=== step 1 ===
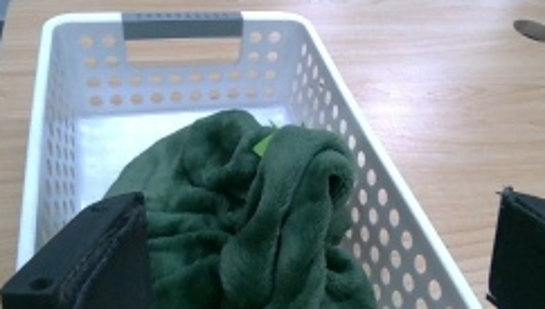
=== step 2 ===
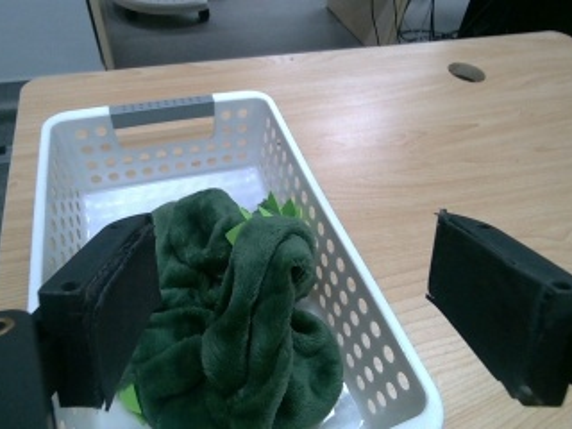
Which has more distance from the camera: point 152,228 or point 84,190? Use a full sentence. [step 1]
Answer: Of point 84,190 and point 152,228, the one sitting further away is point 84,190.
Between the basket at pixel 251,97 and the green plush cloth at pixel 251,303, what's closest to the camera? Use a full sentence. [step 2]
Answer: Between the green plush cloth at pixel 251,303 and the basket at pixel 251,97, the nearer to the camera turns out to be the green plush cloth.
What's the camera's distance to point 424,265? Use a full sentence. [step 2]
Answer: Relative to the camera, point 424,265 sits at a depth of 32.0 centimetres.
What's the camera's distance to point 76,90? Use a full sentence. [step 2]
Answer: In camera coordinates, point 76,90 has a depth of 41.3 centimetres.
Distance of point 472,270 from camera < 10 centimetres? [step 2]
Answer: yep
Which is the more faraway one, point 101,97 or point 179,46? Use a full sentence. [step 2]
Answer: Comparing how far point 101,97 and point 179,46 are from the camera, the farther is point 179,46.
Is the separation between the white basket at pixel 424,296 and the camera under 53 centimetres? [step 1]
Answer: yep
